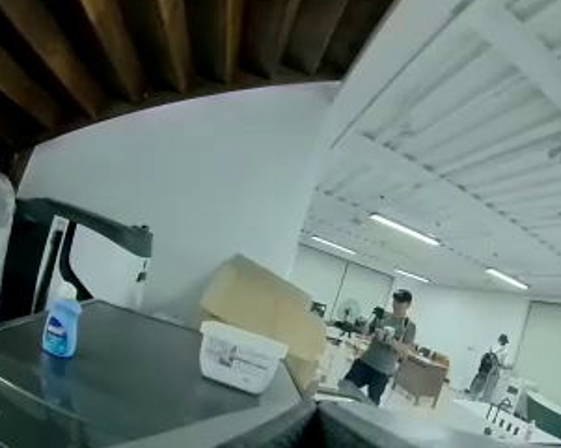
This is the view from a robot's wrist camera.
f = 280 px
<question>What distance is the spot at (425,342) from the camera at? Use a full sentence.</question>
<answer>The estimated depth of the spot at (425,342) from the camera is 4.73 metres.</answer>
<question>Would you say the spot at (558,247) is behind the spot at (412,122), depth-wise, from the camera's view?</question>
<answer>Yes</answer>
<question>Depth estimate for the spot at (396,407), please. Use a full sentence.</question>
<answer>The image puts the spot at (396,407) at a depth of 3.31 metres.</answer>
